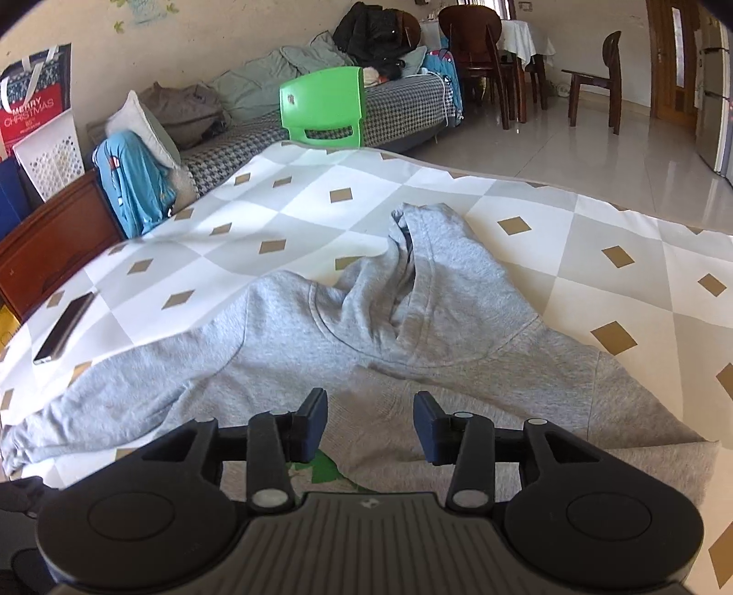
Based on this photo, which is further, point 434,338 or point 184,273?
point 184,273

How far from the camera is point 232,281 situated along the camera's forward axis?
0.46 m

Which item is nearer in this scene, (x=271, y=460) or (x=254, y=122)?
(x=271, y=460)

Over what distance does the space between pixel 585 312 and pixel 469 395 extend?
0.19 m

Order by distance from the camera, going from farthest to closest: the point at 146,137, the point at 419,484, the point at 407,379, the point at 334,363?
the point at 146,137 → the point at 334,363 → the point at 407,379 → the point at 419,484

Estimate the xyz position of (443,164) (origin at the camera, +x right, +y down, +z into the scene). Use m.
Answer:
(0.344, -0.702, 1.447)

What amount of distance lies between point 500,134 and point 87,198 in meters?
2.06

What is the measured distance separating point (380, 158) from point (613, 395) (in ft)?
2.26

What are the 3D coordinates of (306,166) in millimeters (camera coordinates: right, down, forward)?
(-153, -371, 777)

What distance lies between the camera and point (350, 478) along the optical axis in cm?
22.0

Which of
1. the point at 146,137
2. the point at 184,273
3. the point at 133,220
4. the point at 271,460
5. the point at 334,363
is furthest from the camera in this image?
the point at 133,220

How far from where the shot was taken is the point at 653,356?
0.831 ft

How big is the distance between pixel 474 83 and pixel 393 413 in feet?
9.94

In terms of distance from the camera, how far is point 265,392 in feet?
0.97

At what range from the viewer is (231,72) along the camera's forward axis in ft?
3.86

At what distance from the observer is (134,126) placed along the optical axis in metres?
0.57

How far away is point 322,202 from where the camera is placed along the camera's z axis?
64.7cm

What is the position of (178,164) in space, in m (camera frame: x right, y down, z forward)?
(-0.466, -0.372, 0.681)

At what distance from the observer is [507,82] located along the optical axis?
179.2 centimetres

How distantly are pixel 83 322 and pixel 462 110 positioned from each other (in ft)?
6.57

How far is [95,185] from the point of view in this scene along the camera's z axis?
2.388 ft

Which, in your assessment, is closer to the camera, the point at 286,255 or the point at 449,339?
the point at 449,339

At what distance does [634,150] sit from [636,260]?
1971mm
